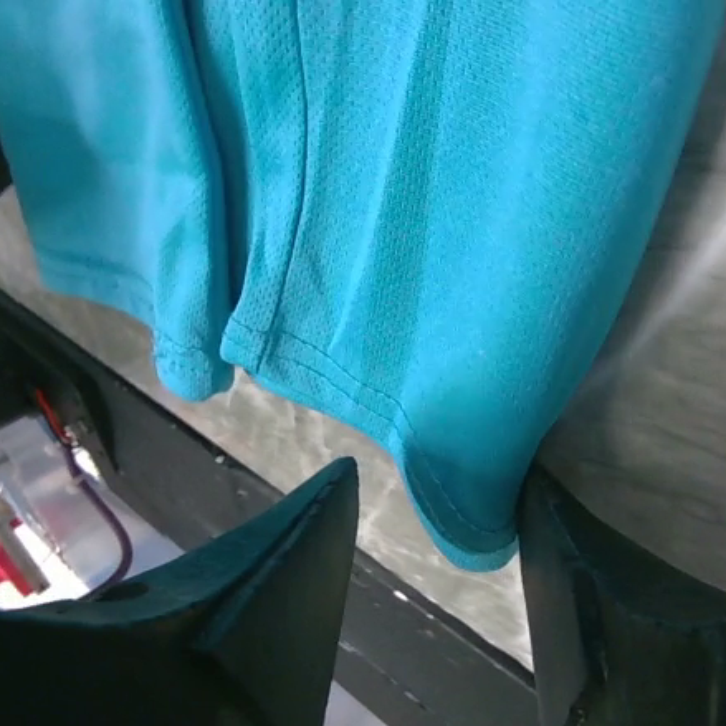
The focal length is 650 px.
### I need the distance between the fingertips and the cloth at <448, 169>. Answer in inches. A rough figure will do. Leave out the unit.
3

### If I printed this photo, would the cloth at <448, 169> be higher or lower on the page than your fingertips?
higher

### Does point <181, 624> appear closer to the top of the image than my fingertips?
no

